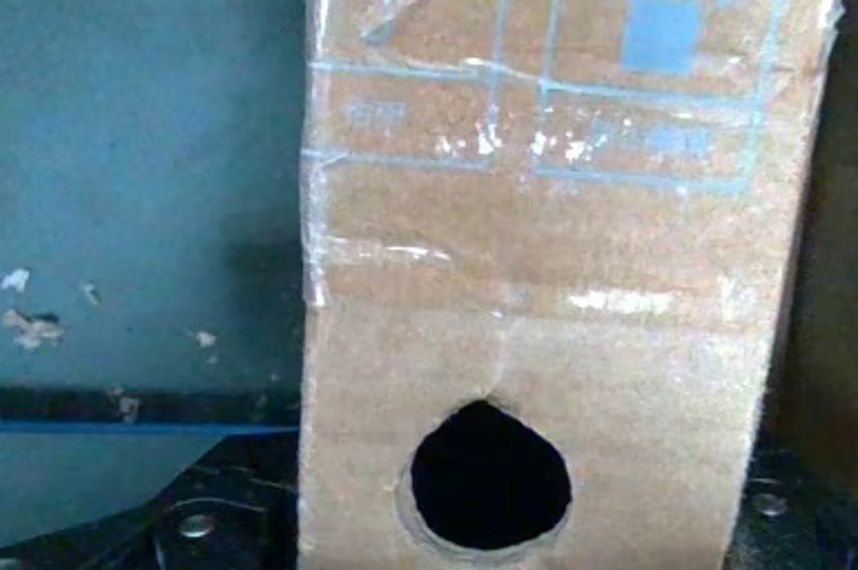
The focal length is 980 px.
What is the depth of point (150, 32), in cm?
20.0
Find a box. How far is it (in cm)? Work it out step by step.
Position in the image: (544, 268)
Edges: (305, 314), (777, 328)
Size in pixels = sqrt((777 - 305)^2 + (328 - 314)^2) = 472 px
Physical size ≈ 5.1 cm
Distance = focal length * physical size / size in pixels = 980 * 5.1 / 472 = 10.6 cm
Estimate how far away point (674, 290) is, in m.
0.104
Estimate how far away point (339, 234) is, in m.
0.102
